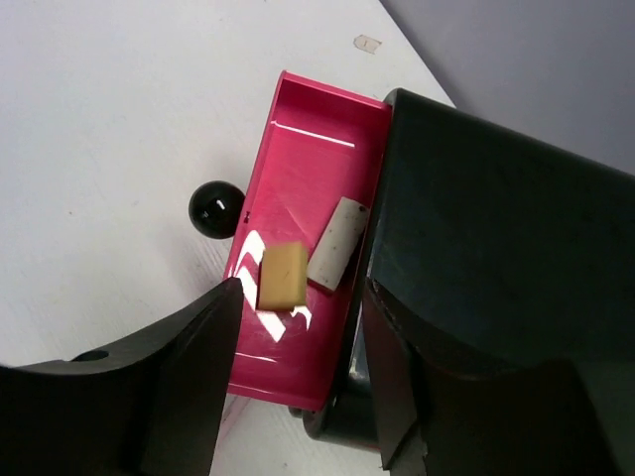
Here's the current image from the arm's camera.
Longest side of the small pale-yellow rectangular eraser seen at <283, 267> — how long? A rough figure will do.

I make the small pale-yellow rectangular eraser seen at <283, 267> about 3 cm.

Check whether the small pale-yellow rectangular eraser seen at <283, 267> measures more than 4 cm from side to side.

nope

